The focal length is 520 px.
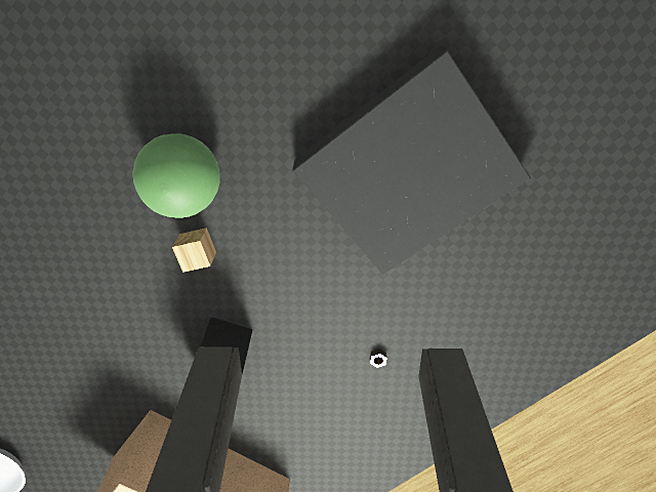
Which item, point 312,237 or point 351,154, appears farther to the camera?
point 312,237

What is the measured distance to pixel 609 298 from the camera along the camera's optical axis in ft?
1.657

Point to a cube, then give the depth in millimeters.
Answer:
(194,249), 457 millimeters

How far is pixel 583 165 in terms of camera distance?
443mm

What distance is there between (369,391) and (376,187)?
249 mm

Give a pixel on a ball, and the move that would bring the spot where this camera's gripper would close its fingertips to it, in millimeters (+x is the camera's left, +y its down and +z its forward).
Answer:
(176, 175), offset (112, -82, 248)

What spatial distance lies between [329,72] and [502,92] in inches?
5.47

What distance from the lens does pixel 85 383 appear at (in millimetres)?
566

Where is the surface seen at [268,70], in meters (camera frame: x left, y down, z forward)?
(0.047, -0.138, 0.410)

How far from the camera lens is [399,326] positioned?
0.524m

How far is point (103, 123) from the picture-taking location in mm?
432

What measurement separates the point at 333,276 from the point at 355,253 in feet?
0.104

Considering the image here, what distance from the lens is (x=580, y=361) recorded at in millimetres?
542

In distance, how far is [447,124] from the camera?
39.9 cm

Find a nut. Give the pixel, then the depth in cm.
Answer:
(378, 361), 54.1 cm

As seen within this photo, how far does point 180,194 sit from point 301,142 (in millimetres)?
111

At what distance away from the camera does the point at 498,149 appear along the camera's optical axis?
16.05 inches

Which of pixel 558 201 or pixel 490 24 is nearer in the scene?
pixel 490 24

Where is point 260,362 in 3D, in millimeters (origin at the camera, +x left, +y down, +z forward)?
(71, 122, 549)

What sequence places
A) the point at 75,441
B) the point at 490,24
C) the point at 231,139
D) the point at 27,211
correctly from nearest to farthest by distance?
the point at 490,24 < the point at 231,139 < the point at 27,211 < the point at 75,441
